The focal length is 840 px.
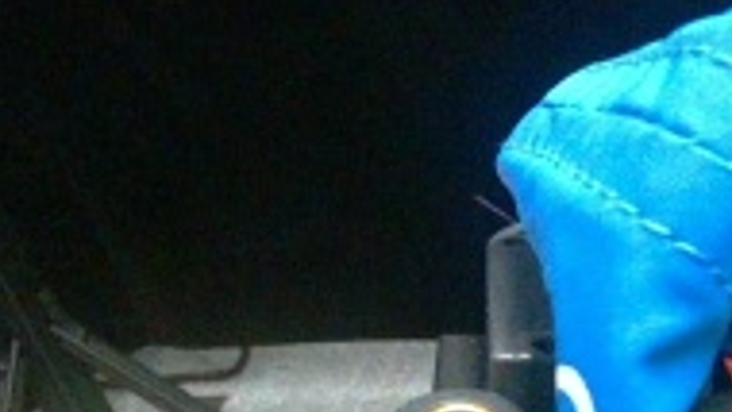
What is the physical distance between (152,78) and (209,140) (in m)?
0.125

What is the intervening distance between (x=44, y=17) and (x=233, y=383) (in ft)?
2.555

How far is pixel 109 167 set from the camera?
4.860 ft

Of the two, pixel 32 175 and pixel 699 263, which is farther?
pixel 32 175

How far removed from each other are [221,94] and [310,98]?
0.145m

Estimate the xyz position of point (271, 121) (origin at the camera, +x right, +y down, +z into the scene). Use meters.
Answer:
(-0.141, -0.129, 1.345)

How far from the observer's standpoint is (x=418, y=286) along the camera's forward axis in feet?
4.661

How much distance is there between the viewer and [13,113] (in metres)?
1.477

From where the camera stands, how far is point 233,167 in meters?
1.411

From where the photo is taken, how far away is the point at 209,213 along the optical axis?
147.2 cm

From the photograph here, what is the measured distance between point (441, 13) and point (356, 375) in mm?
775

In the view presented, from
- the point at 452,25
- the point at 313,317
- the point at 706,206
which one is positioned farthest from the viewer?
the point at 313,317

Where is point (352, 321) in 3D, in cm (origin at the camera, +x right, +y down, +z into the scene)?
(-2.0, 20.7, 149.7)

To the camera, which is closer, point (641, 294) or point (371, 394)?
point (641, 294)

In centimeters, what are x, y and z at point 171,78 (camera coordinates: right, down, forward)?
(-29.3, -19.3, 136.2)

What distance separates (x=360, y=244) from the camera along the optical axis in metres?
1.411

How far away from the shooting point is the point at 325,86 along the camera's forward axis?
1.286 meters

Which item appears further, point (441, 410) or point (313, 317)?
point (313, 317)

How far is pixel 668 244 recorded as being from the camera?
0.229ft

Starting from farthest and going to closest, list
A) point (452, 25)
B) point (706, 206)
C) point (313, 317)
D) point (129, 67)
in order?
point (313, 317) → point (129, 67) → point (452, 25) → point (706, 206)

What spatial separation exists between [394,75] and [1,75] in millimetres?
652

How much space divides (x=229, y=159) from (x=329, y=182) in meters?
0.169

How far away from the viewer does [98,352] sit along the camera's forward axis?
155.1 cm
